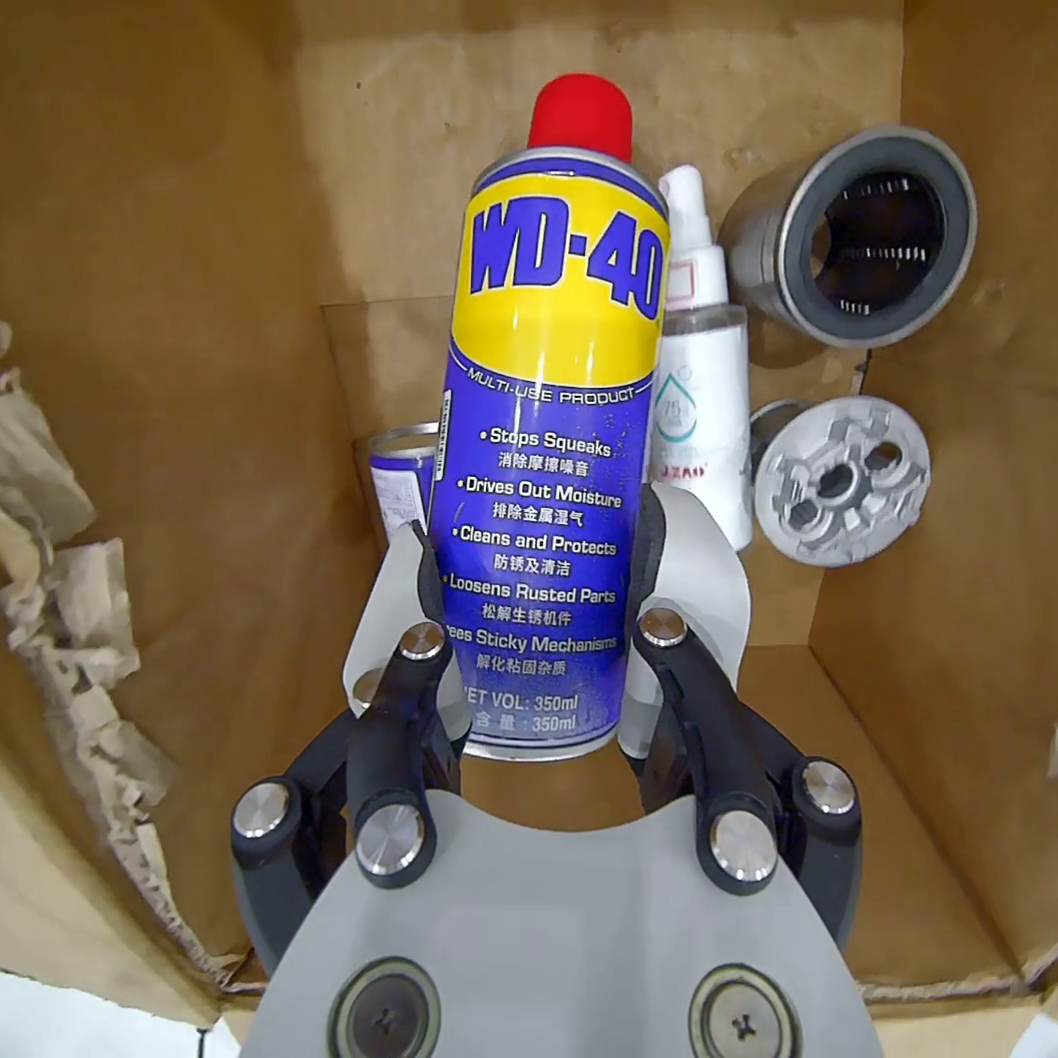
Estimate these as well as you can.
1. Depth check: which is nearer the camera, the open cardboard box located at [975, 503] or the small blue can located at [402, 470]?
the open cardboard box
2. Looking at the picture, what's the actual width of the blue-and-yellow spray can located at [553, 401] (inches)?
2.2 inches
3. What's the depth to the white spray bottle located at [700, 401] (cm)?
16.5 centimetres
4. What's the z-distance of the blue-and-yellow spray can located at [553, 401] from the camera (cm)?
12.3 centimetres
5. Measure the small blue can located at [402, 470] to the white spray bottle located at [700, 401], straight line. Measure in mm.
106 millimetres
